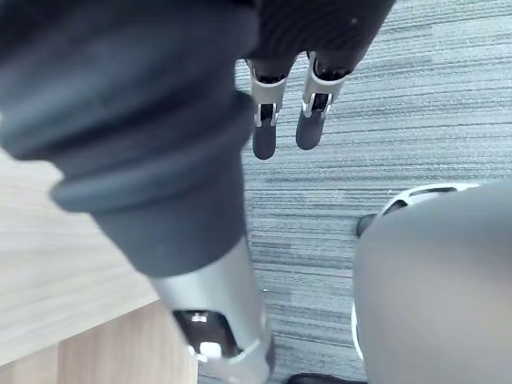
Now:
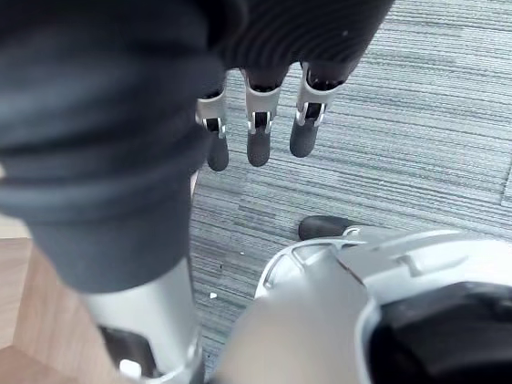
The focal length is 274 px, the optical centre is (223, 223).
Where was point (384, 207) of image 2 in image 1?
hidden
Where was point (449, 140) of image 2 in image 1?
[447, 135]
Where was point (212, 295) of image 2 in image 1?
hidden
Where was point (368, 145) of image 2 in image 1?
[366, 158]
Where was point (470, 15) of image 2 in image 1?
[436, 13]
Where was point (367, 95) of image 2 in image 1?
[353, 110]
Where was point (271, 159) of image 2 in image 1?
[274, 189]
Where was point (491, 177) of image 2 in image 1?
[500, 163]
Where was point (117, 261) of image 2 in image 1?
moved
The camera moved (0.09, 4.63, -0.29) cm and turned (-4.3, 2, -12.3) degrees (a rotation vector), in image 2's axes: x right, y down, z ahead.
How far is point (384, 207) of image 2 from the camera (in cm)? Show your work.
Same point in image 1: hidden, so can't triangulate
Depth ≈ 53.9 cm
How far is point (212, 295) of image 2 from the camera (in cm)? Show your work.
Same point in image 1: hidden, so can't triangulate
Depth ≈ 63.5 cm
